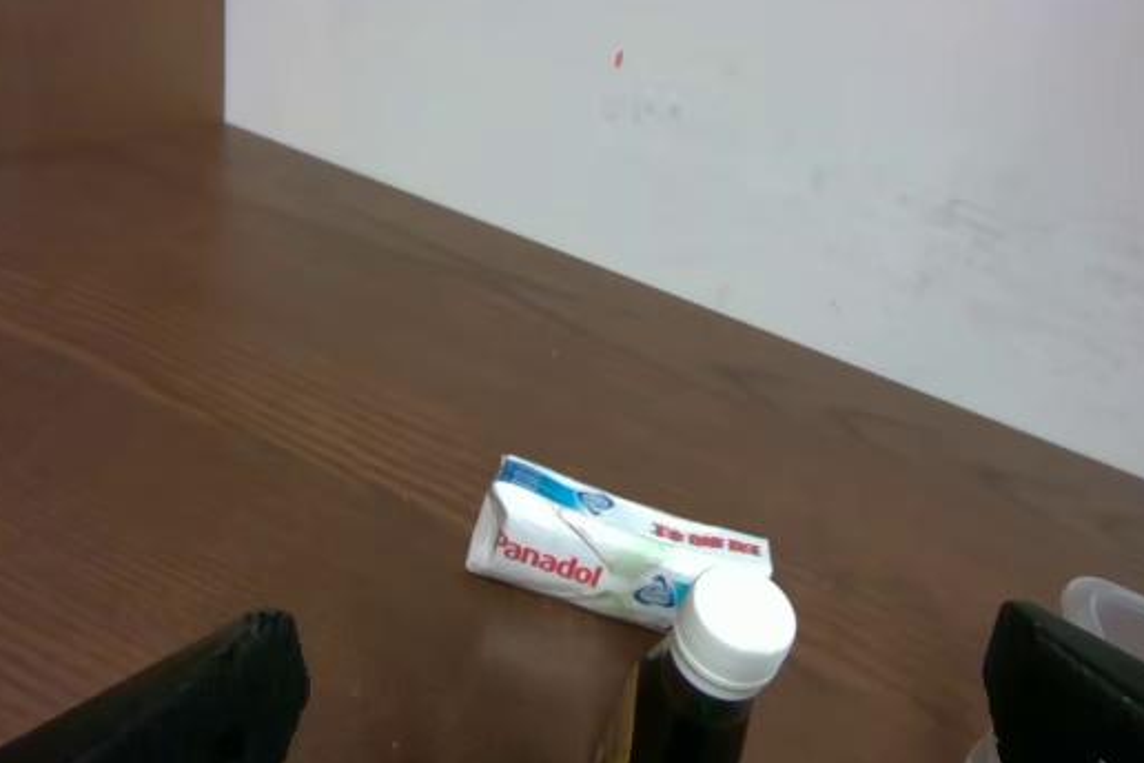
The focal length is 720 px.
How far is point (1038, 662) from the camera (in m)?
0.083
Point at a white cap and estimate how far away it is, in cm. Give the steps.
Pixel: (734, 631)
Edges: (703, 690), (761, 575)
Size in the image = √((761 − 703)² + (690 − 575)²) = 129 px
Real size ≈ 3.4 cm
Depth = focal length × real size ÷ size in the image = 720 × 3.4 ÷ 129 = 19.0 cm
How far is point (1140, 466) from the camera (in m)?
0.591
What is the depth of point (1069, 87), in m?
0.490
